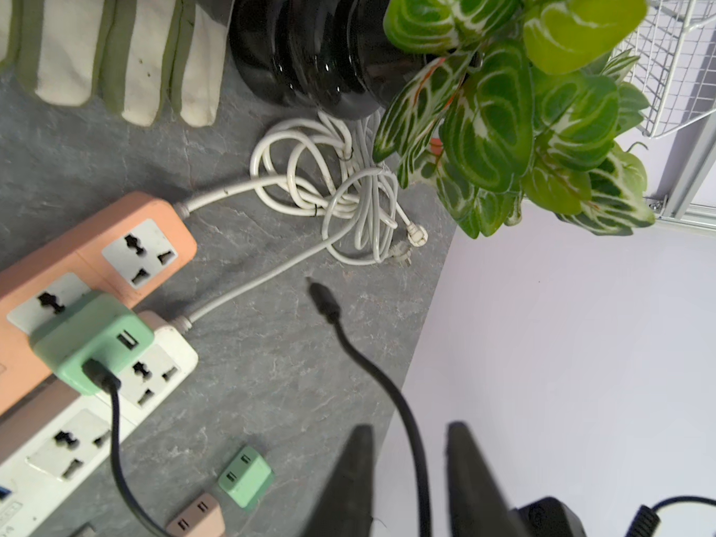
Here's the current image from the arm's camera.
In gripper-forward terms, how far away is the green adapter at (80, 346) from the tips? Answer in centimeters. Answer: Estimated 7.3 centimeters.
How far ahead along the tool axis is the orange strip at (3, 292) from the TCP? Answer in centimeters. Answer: Still 9.1 centimeters.
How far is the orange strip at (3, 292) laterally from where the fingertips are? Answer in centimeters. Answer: About 20.9 centimeters to the left.
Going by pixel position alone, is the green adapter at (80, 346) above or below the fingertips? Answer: The green adapter at (80, 346) appears above the fingertips in the image.
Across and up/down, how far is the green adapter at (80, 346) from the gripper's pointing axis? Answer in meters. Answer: Shift 0.162 meters to the left and 0.035 meters down.
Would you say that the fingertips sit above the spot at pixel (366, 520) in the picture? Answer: Yes.
